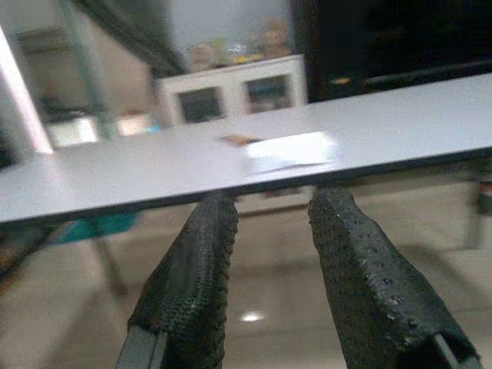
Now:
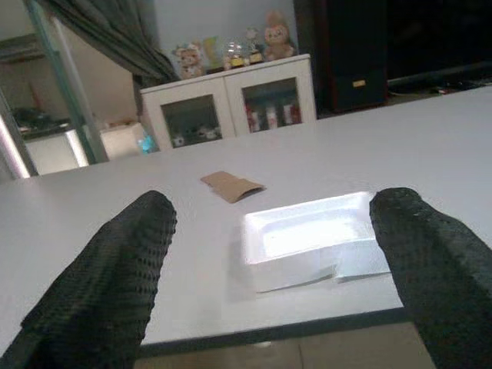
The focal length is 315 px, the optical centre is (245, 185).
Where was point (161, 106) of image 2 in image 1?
[175, 94]
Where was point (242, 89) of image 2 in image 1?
[245, 82]
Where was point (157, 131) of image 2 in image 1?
[172, 115]
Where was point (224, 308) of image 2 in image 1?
[245, 182]
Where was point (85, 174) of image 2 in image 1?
[124, 141]
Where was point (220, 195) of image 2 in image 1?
[234, 145]
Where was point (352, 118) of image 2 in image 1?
[331, 104]
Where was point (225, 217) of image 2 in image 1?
[240, 154]
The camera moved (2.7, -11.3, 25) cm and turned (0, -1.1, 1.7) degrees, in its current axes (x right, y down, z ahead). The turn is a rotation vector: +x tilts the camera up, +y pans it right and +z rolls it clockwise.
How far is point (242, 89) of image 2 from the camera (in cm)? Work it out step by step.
Match in image 1: (245, 82)
Lens distortion: small
With the camera's turn undone = (245, 82) rotated by (0, 1.1, -1.7) degrees = (248, 82)
Shift in y = 82 - 89 = -7 px, too small to triangulate
Depth ≈ 127.5 cm
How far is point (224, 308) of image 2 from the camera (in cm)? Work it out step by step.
Match in image 1: (245, 182)
Lens distortion: small
With the camera's turn undone = (245, 182) rotated by (0, 1.1, -1.7) degrees = (251, 182)
Shift in y = 182 - 308 = -126 px
Pixels from centre = 182 - 185 = -3 px
Depth = (focal length * move down - pixels from centre * move ahead) / shift = (315 * (-11.3) - (-3) * 25) / (-126) = (-3559.5 - (-75)) / (-126) = -3484.5 / (-126) = 27.7 cm
